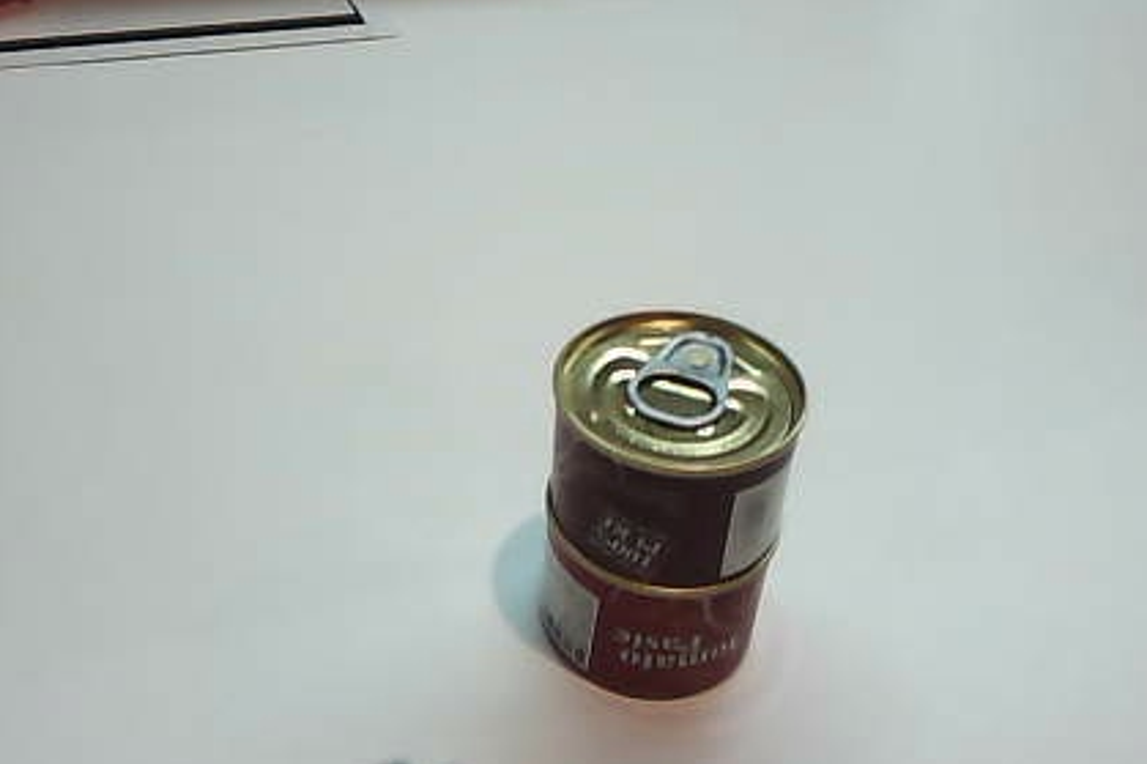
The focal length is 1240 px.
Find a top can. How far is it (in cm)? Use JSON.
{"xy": [669, 390], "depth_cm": 26.5}
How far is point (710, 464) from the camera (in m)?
0.25
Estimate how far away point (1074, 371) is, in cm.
40.0
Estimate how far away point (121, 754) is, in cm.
26.5
